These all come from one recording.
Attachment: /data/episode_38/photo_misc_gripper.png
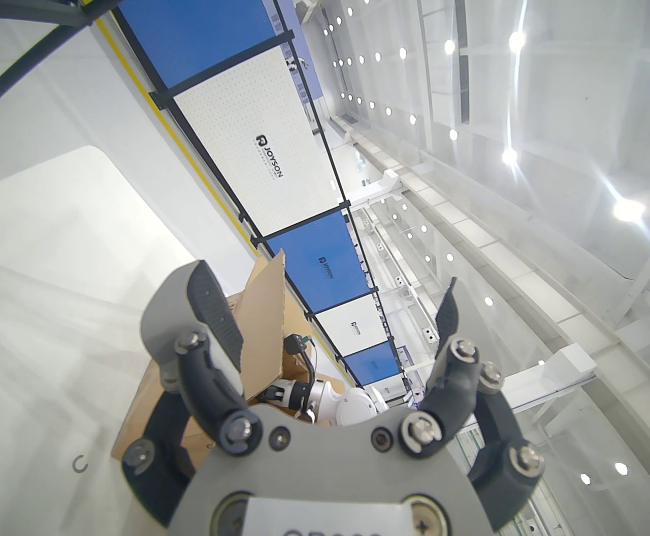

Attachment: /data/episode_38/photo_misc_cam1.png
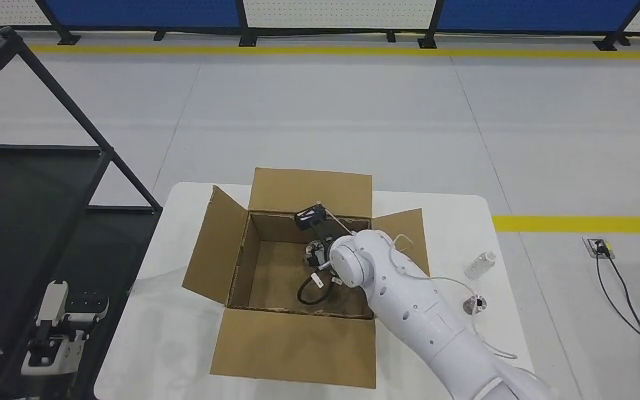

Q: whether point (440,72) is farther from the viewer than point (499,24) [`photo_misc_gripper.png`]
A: yes
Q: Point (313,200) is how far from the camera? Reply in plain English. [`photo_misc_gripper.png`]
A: About 2.71 m from the camera.
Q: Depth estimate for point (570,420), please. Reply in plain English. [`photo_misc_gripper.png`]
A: Somewhere near 4.81 m.
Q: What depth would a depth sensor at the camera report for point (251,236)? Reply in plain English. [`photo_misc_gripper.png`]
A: Point (251,236) sits about 2.91 m away.
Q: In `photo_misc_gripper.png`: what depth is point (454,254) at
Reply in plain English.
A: I'd estimate 6.50 m.
